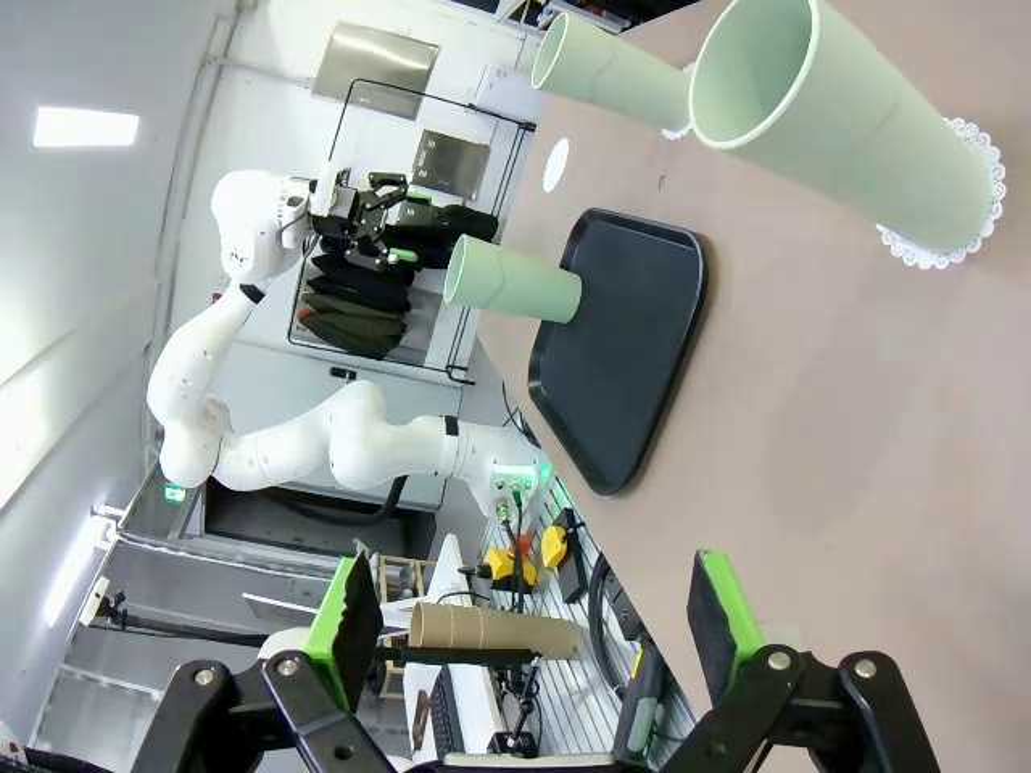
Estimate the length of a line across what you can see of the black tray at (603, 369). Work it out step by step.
Physical size ≈ 26.5 cm
Edge pixels: (575, 462), (652, 223)
Size in the image = √((652 - 575)² + (462 - 223)²) = 251 px
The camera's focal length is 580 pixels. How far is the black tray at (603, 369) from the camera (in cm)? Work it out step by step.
Depth = focal length · physical size / size in the image = 580 · 26.5 / 251 = 61.2 cm
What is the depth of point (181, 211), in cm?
350.3
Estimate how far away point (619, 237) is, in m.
0.642
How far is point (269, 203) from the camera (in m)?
0.749
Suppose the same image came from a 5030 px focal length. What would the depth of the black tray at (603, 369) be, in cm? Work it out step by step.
Depth = focal length · physical size / size in the image = 5030 · 26.5 / 251 = 531.1 cm
